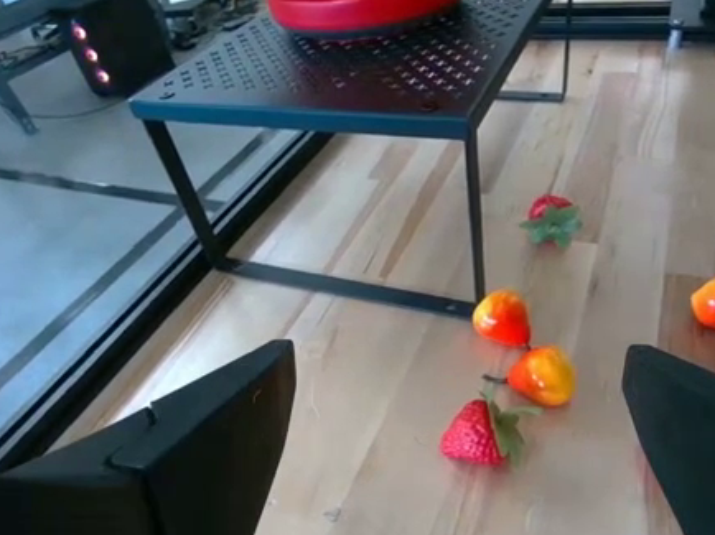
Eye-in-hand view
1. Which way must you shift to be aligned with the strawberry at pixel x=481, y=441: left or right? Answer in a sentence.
With the gripper as reference, the strawberry at pixel x=481, y=441 sits to the right.
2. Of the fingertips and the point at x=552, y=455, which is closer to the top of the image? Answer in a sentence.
The fingertips are closer to the top edge than the point at x=552, y=455.
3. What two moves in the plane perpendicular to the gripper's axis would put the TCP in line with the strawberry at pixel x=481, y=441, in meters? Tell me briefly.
Move the gripper 0.020 m right and 0.102 m down.
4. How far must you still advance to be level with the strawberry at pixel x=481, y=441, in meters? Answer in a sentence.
For the fingertips to be even with the strawberry at pixel x=481, y=441, the arm must advance 0.116 m.
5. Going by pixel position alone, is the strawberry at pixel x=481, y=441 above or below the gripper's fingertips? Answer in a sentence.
The strawberry at pixel x=481, y=441 appears below the gripper's fingertips in the frame.
